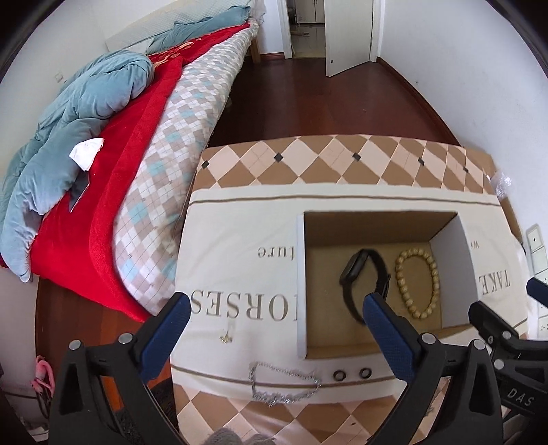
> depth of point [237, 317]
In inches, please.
Around 9 in.
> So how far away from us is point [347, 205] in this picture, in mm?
Around 261 mm.
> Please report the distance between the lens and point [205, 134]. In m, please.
Around 0.42 m.
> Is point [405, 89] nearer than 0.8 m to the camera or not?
No.
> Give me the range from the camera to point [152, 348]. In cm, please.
Around 6 cm.
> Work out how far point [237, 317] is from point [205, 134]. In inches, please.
Around 15 in.
